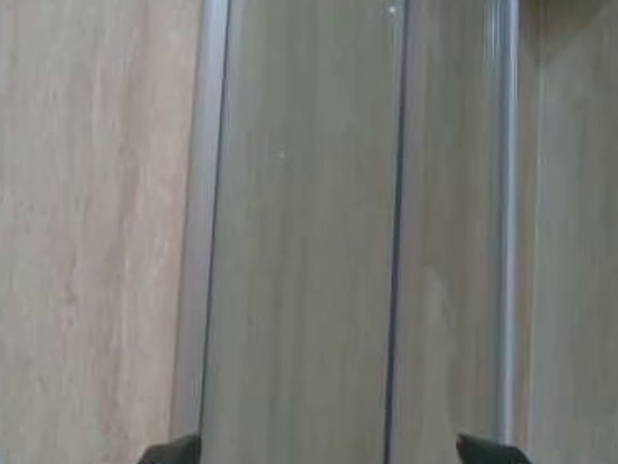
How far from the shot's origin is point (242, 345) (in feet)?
2.18

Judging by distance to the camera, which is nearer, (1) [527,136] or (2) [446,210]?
(2) [446,210]

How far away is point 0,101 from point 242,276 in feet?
1.08

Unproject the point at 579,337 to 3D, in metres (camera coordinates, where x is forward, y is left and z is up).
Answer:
(1.142, -0.575, -0.169)

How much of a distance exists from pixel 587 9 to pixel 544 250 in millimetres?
417

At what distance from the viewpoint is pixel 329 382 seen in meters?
0.52

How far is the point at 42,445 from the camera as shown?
644 mm

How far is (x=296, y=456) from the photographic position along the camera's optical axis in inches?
21.46

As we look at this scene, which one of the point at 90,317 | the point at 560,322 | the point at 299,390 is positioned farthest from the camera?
the point at 560,322

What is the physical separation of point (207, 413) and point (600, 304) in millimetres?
852

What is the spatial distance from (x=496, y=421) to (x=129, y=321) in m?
0.50

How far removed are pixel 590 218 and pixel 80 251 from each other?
1021 millimetres

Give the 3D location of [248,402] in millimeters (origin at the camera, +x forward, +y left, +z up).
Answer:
(631, 73, -151)

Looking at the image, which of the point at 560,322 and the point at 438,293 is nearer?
the point at 438,293

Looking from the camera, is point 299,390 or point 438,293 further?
point 299,390

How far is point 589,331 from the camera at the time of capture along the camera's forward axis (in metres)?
1.13

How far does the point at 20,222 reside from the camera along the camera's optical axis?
64.7cm

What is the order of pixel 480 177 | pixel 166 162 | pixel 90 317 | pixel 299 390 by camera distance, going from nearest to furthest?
1. pixel 480 177
2. pixel 299 390
3. pixel 90 317
4. pixel 166 162

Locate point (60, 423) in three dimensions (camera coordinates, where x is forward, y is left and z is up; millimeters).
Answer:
(657, 313, -180)

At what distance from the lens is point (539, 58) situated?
130.2 cm

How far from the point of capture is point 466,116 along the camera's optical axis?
1.461 feet

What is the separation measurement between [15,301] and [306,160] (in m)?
0.37

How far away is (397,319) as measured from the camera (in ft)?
1.49
